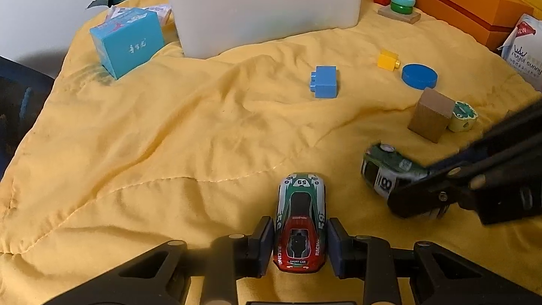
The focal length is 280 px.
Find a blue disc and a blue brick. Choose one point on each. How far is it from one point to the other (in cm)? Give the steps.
Blue disc: pixel (419, 77), depth ~ 25.8 cm
Blue brick: pixel (323, 80), depth ~ 24.0 cm
Difference across the image ~ 10.3 cm
Depth difference = 25.8 - 24.0 = 1.8 cm
Distance = sqrt(difference across the image**2 + depth difference**2) = sqrt(10.3**2 + 1.8**2) = 10.5 cm
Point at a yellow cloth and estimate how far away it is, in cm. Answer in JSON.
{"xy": [184, 147], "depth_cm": 19.9}
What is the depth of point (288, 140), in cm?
20.8
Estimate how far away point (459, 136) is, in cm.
21.0
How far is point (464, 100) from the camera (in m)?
0.236
